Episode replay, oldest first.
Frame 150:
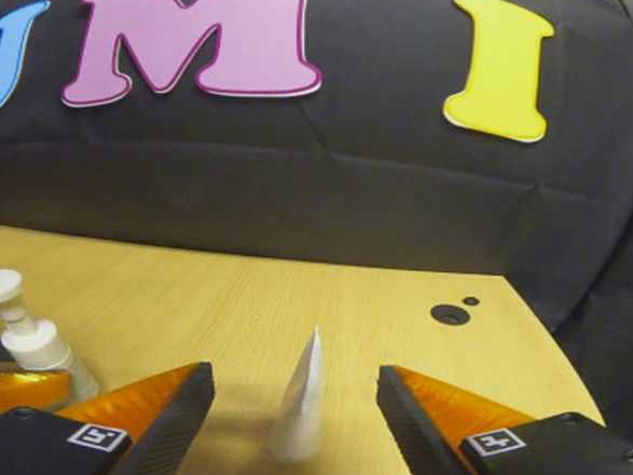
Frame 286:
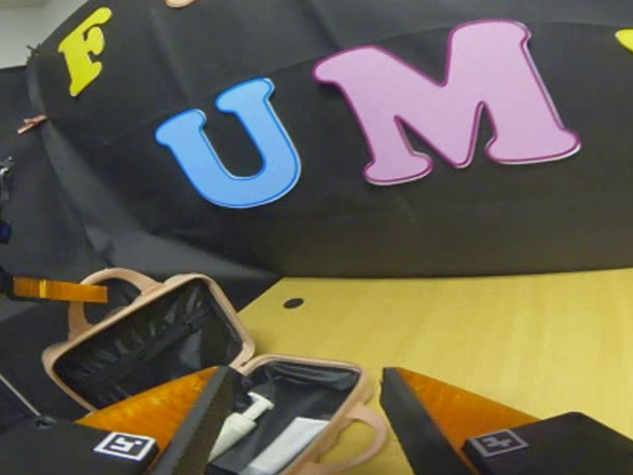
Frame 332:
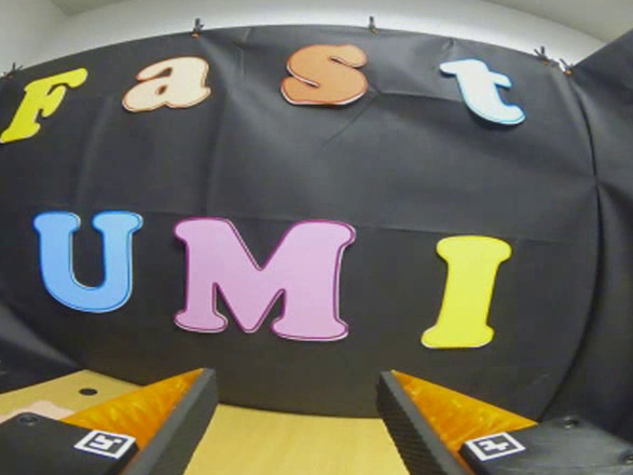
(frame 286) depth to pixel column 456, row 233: 59.9 centimeters.
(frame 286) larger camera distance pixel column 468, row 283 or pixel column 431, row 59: Pixel column 468, row 283.
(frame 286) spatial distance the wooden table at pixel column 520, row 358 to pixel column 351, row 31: 66.4 centimeters.
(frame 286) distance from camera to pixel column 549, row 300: 49.6 centimeters.
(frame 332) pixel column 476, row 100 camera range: 64.2 centimeters.
